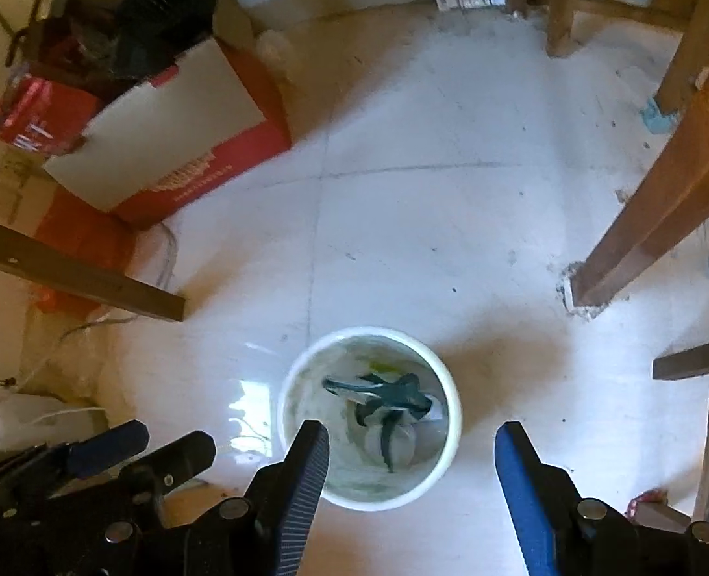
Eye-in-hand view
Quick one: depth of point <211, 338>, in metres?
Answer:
0.646
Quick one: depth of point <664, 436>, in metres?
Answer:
0.405
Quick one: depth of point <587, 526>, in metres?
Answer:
0.061
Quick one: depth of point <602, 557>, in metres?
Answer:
0.052
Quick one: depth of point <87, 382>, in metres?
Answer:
0.699
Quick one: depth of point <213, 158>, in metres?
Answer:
0.655
